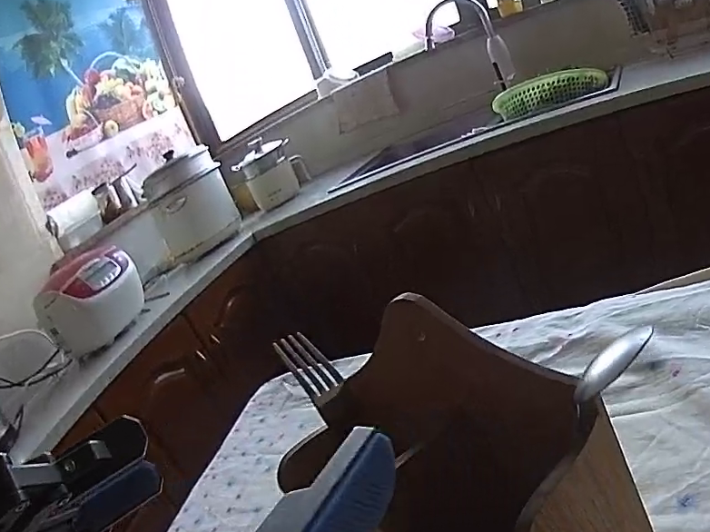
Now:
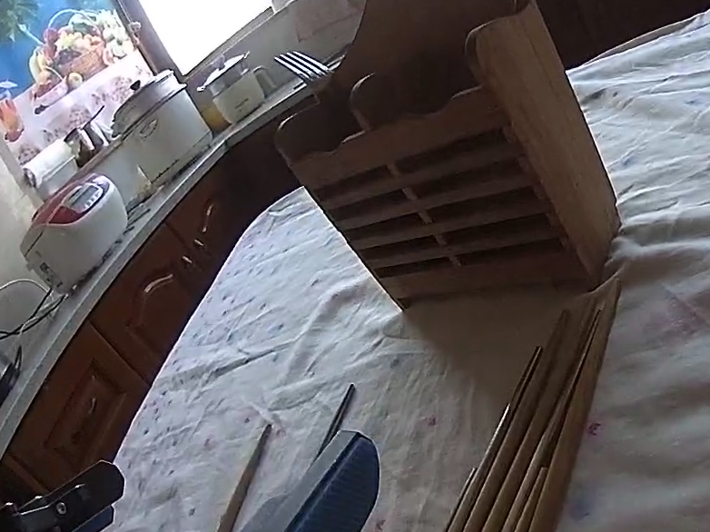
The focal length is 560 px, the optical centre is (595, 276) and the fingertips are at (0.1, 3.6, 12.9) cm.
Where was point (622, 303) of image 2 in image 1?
out of view
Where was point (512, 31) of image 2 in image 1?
[573, 485]
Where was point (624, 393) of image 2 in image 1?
out of view
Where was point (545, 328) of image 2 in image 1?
out of view
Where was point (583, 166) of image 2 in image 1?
out of view
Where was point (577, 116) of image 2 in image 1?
[637, 516]
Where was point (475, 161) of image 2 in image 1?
out of view
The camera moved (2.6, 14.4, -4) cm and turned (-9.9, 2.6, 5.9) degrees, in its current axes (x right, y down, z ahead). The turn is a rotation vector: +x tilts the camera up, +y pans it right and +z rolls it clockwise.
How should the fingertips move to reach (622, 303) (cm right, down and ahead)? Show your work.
Match in image 1: out of view, so can't triangulate
Depth by eye ≈ 26.0 cm
Right of the camera = (x - centre x) * depth / focal length = (622 - 595) * 26.0 / 560 = 1.3 cm
Down from the camera = (y - centre y) * depth / focal length = (303 - 276) * 26.0 / 560 = 1.3 cm
Offset = (right, down, depth) - fingertips = (1.3, 1.3, 26.0) - (0.1, 3.6, 12.9) = (1.2, -2.3, 13.1) cm
Between the fingers? no
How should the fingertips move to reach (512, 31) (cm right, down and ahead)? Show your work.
Match in image 1: (573, 485)
Lens distortion: too large to triangulate
Depth by eye ≈ 22.3 cm
Right of the camera ≈ -3.6 cm
Down from the camera ≈ -10.6 cm
Offset = (right, down, depth) - fingertips = (-3.6, -10.6, 22.3) - (0.1, 3.6, 12.9) = (-3.7, -14.2, 9.4) cm
Between the fingers? no
